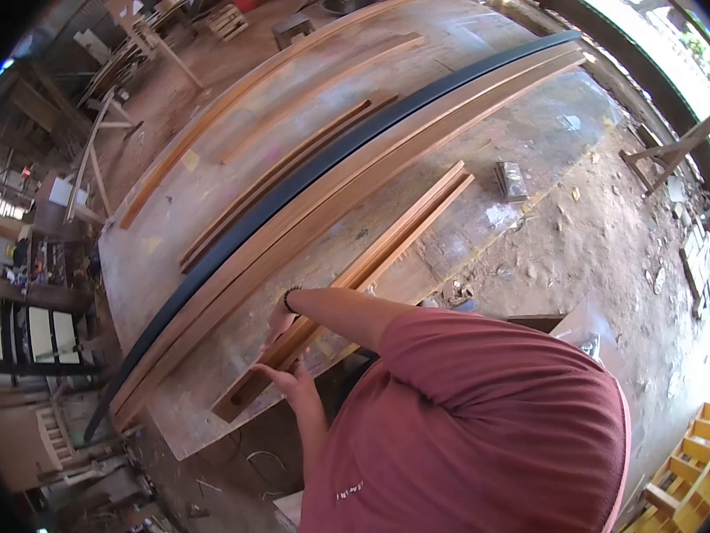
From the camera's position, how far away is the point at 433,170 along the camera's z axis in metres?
0.707

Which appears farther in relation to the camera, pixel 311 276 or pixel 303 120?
pixel 303 120

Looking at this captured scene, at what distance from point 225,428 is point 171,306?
436 mm

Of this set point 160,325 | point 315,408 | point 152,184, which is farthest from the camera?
point 152,184

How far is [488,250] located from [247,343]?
4.239 ft

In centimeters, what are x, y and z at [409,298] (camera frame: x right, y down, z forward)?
(13.5, 7.9, 67.1)

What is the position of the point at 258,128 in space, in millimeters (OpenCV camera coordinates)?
(-353, -499, 853)

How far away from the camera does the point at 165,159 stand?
891 mm

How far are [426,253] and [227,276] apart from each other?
56.0cm

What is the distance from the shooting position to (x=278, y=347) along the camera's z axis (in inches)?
22.88

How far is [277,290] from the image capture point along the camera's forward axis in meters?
0.743

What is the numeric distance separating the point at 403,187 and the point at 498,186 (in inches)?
10.72

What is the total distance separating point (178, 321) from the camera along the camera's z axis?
0.748 m

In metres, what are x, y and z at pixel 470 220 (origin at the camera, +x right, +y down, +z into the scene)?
(0.301, -0.124, 0.668)

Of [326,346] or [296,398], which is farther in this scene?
[326,346]

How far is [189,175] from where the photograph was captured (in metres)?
0.888

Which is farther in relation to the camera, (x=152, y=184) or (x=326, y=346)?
(x=152, y=184)

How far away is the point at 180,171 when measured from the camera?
898 millimetres

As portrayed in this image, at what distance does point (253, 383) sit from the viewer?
571mm

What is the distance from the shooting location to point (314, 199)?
73.0 centimetres

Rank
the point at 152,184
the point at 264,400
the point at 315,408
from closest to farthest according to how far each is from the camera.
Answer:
1. the point at 315,408
2. the point at 264,400
3. the point at 152,184

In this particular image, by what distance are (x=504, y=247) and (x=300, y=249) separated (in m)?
1.188

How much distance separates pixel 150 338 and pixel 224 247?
46.1cm
